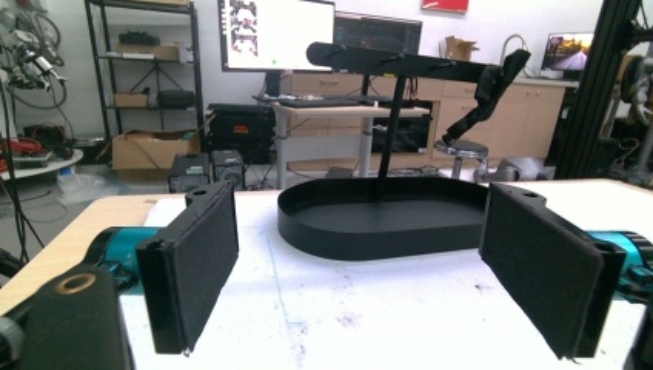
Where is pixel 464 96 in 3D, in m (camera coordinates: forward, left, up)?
(2.906, -1.198, 0.772)

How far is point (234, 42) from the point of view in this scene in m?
1.562

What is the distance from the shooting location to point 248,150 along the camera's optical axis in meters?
2.829

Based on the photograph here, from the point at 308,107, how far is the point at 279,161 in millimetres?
473

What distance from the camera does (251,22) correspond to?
5.157ft

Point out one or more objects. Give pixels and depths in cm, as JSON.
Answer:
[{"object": "tray", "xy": [385, 219], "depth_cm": 41.5}]

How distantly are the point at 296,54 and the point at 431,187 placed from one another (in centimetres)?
144.7

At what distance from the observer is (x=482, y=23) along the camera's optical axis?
326.4cm

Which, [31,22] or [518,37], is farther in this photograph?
[518,37]

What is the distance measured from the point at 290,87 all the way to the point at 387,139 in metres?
2.269

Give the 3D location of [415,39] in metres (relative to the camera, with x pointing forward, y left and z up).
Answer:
(1.937, -0.513, 0.846)

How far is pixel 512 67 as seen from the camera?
38.9 cm

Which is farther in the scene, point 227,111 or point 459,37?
point 459,37

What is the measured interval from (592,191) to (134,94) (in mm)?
2865

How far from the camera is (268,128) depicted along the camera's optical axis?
279.0cm

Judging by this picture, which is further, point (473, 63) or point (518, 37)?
point (518, 37)

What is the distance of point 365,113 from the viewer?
160.8 centimetres

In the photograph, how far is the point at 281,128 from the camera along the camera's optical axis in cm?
185.7
